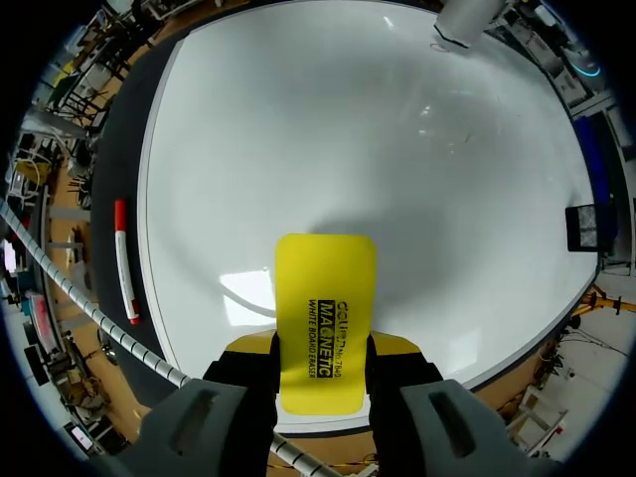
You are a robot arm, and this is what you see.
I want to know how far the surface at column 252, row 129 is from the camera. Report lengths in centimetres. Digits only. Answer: 16
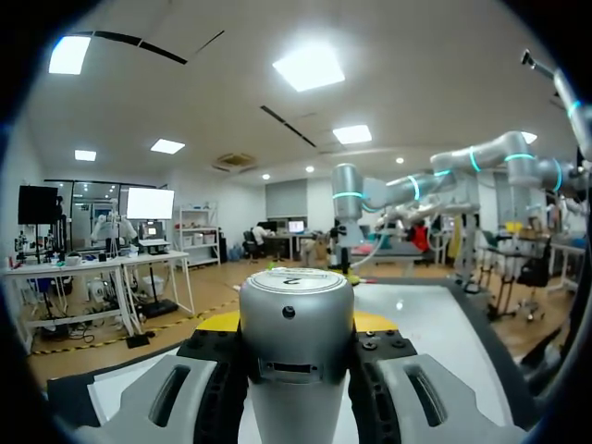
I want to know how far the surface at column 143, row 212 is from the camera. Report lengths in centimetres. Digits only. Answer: 169
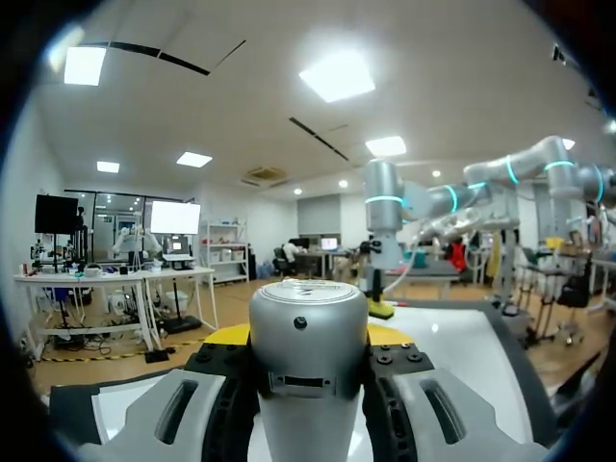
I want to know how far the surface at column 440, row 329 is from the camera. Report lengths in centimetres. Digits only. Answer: 46
